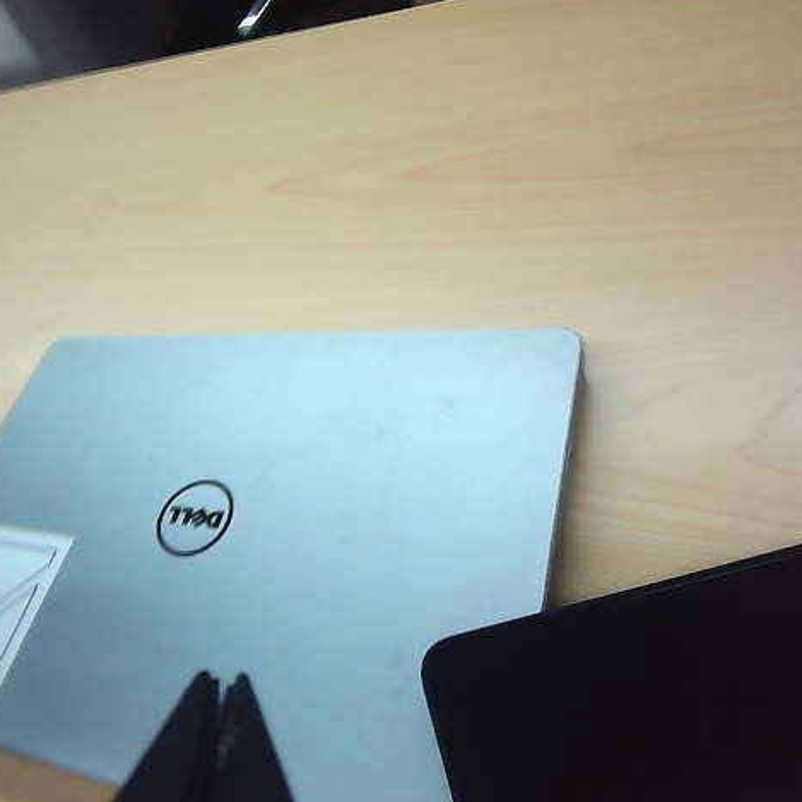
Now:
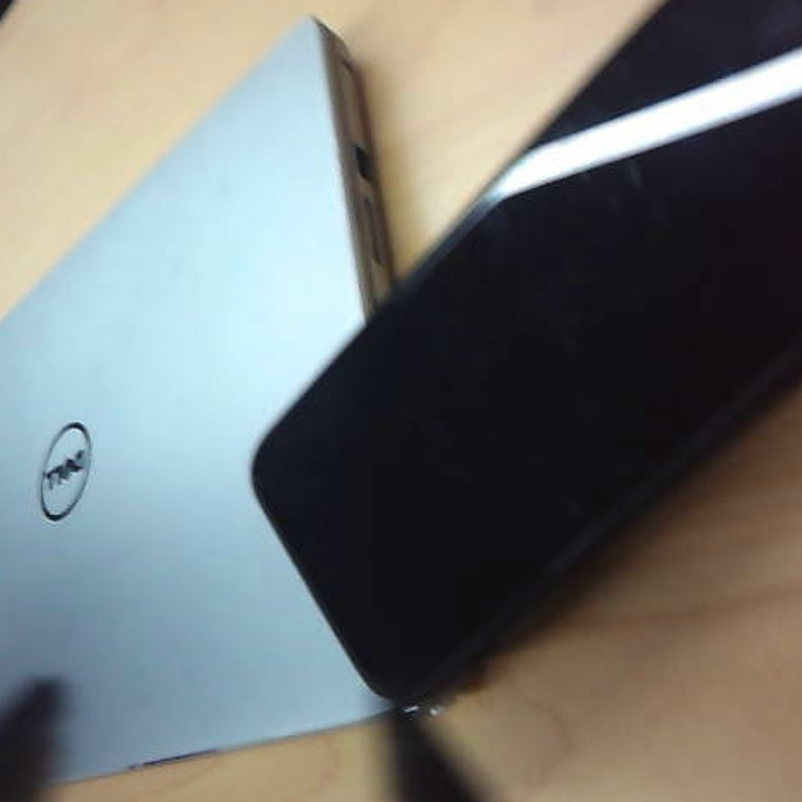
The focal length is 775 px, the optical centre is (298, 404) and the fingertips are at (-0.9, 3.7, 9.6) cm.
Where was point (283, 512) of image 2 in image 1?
[442, 705]
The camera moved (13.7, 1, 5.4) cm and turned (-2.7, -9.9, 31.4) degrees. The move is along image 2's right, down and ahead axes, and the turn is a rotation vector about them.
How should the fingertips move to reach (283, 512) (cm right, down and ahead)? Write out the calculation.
Match in image 1: (442, 705)
Lens distortion: small
Without the rotation = (442, 705) rotated by (2.7, 9.9, -31.4) degrees = (713, 522)
Disparity in x = 713 - 283 = 430 px
Pixels from centre = 713 - 298 = 415 px
Depth = (focal length × move right - pixels from centre × move ahead) / disparity = (775 × 13.7 - 415 × 5.4) / 430 = (10617.5 - 2241) / 430 = 8376.5 / 430 = 19.5 cm
Right of the camera = (x - centre x) × depth / focal length = (283 - 298) × 19.5 / 775 = -0.4 cm
Down from the camera = (y - centre y) × depth / focal length = (512 - 404) × 19.5 / 775 = 2.7 cm
From the fingertips = (right, down, depth) - fingertips = (-0.4, 2.7, 19.5) - (-0.9, 3.7, 9.6) = (0.5, -1.0, 9.9) cm
Between the fingers? no
